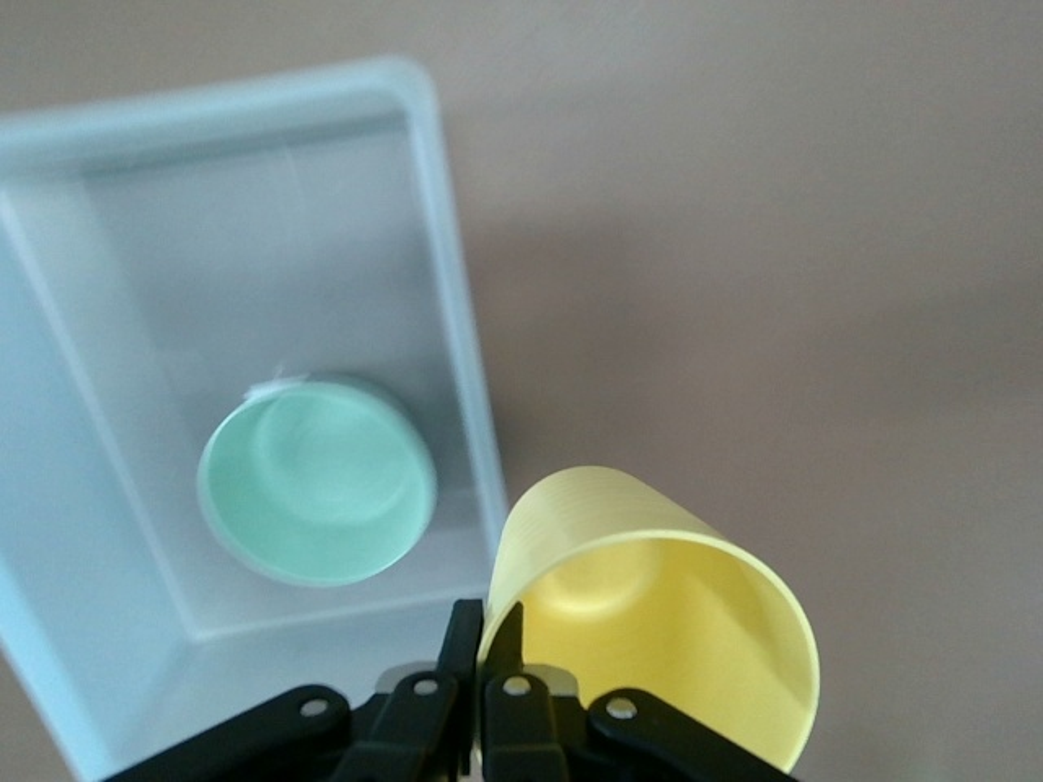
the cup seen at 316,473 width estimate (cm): 13
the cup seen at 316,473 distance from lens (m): 0.39
